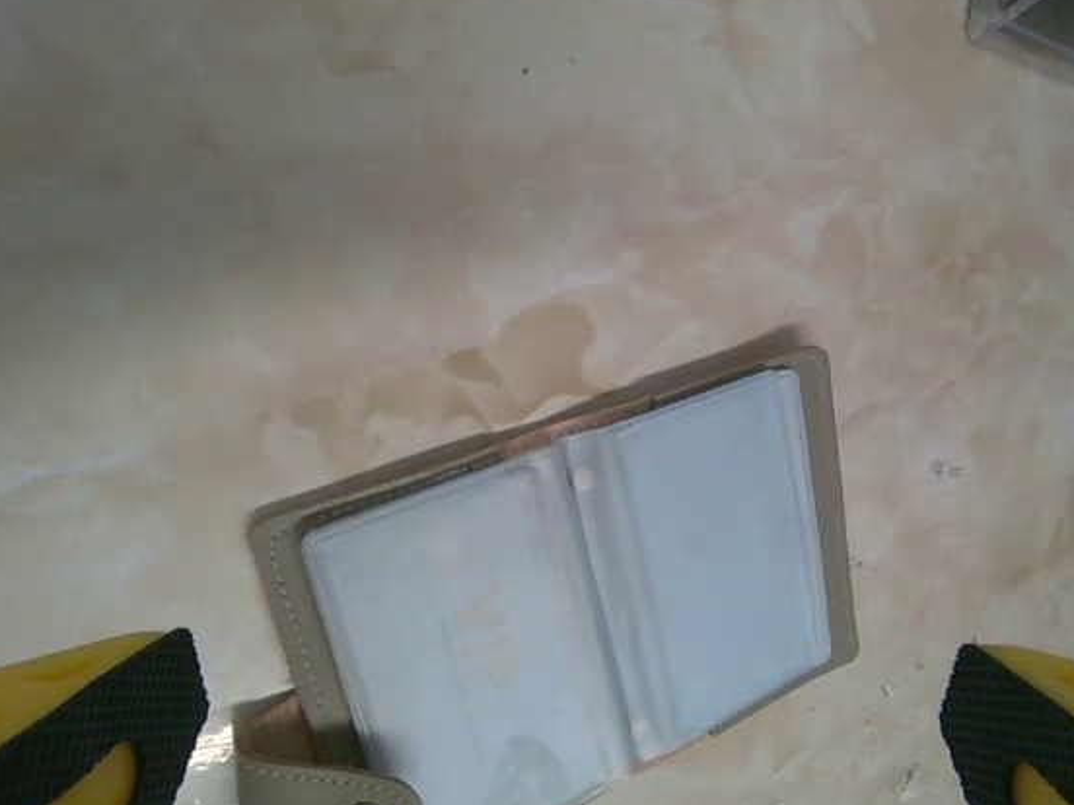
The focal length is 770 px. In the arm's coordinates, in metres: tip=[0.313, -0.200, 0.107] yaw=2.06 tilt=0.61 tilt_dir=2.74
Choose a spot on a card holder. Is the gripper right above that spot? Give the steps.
Card holder: at (532, 607)
Going straight down, the gripper lands at: (385, 523)
Error right in the image: about 0.034 m
Error up in the image: about -0.024 m
Image right, in the arm's axes = (cos(yaw), sin(yaw)) = (cos(2.06), sin(2.06)) = (-0.470, 0.883)
Image up, in the arm's axes = (-sin(yaw), cos(yaw)) = (-0.883, -0.470)
Move = error right * image right + error up * image up = 0.034 * (-0.470, 0.883) + (-0.024) * (-0.883, -0.470) = (0.005, 0.041) m
Target = tip + move = (0.313, -0.200) + (0.005, 0.041) = (0.318, -0.159) m
Length of the move = sqrt(0.005^2 + 0.041^2) = 0.041 m
Lined up (within 0.02 m)? 0.041 >= 0.02, so no
